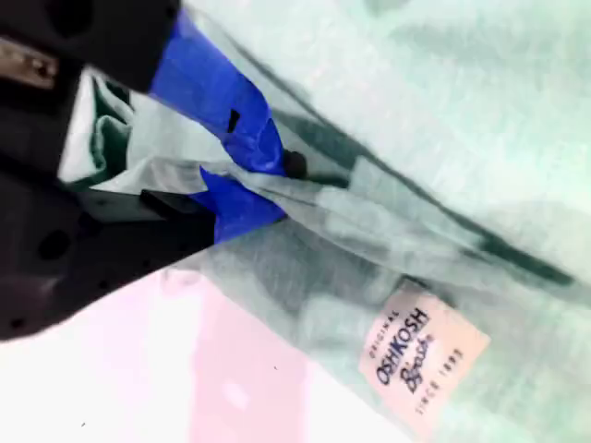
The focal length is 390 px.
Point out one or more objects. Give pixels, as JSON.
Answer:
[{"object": "small pale label", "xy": [422, 358]}, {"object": "mint-green cloth tshirt", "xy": [443, 111]}]

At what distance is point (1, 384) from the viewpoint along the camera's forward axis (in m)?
0.235
